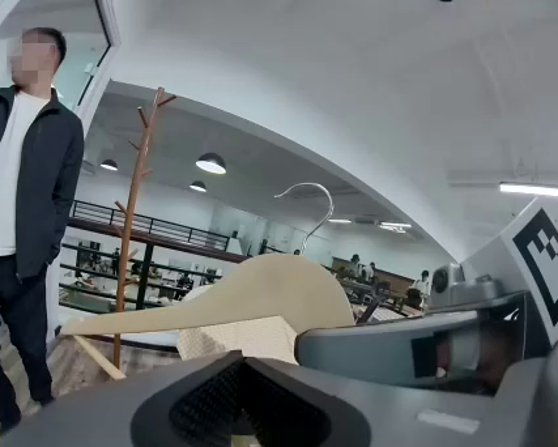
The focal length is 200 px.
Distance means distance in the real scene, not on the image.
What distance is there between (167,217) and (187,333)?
23.540 ft

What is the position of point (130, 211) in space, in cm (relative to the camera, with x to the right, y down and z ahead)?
(-63.4, -7.7, 71.1)

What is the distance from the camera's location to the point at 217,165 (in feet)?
10.541

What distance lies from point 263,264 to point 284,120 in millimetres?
2055

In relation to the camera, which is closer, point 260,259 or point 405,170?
point 260,259

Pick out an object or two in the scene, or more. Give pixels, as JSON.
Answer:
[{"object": "hook", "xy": [314, 184]}]

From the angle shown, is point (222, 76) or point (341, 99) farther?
point (341, 99)

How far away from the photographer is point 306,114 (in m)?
2.046

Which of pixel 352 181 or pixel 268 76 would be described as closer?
pixel 268 76

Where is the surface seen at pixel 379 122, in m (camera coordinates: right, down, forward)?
(1.366, -1.377, 2.527)

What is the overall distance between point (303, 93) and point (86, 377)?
319.3 centimetres

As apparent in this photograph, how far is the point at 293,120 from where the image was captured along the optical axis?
6.449ft

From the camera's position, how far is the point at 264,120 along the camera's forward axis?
5.923 ft

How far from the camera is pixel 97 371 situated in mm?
778

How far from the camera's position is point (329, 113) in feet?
7.206

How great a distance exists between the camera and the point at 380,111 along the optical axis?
2.493m

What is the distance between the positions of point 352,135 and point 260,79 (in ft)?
4.014

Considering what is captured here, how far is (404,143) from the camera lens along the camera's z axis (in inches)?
109.34
